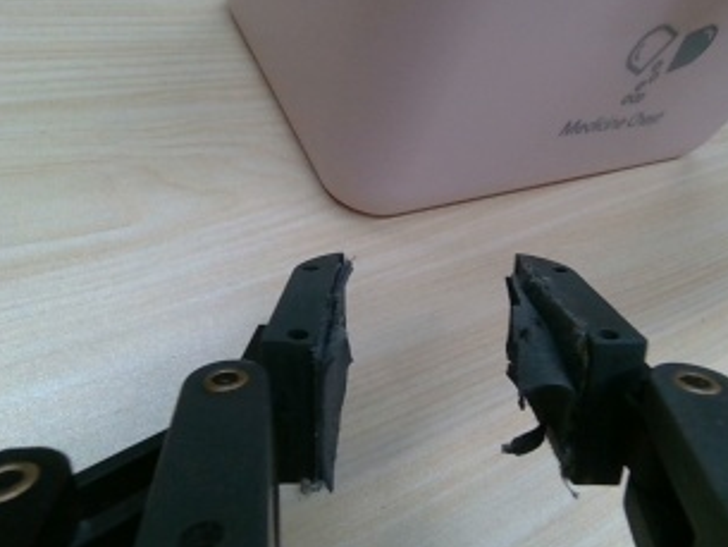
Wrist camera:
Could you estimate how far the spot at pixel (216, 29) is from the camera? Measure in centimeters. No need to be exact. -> 22
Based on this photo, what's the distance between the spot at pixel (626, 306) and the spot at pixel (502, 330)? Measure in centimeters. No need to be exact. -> 6
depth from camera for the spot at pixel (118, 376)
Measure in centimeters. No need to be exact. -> 13
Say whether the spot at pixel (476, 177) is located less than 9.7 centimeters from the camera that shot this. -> no
